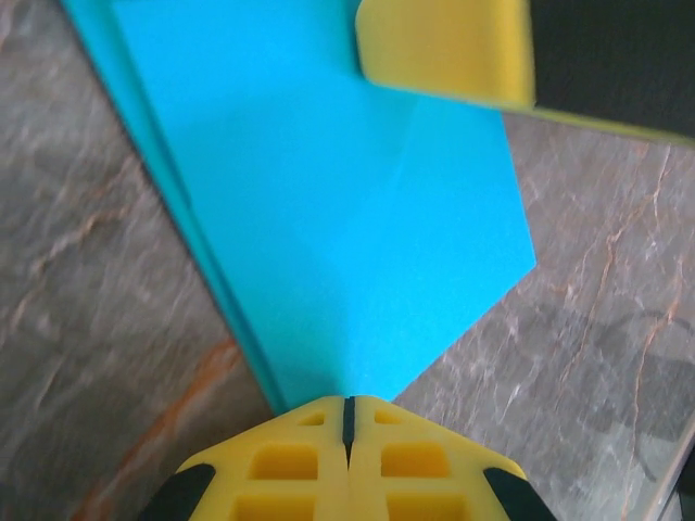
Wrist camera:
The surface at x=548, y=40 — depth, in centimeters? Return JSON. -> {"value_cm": 6.1}
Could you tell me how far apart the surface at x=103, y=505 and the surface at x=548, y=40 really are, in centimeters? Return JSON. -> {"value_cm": 10.0}
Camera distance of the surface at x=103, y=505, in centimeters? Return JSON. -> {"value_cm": 6.9}
